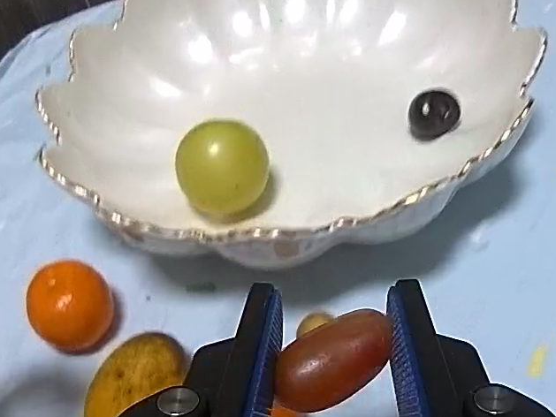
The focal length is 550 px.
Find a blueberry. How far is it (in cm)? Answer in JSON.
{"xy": [435, 109], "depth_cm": 29.0}
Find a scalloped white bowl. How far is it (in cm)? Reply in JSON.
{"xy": [307, 41], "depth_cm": 39.1}
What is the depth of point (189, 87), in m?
0.370
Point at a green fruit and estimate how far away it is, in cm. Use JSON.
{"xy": [224, 165], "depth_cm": 25.7}
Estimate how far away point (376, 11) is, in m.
0.378
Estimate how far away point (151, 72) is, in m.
0.361
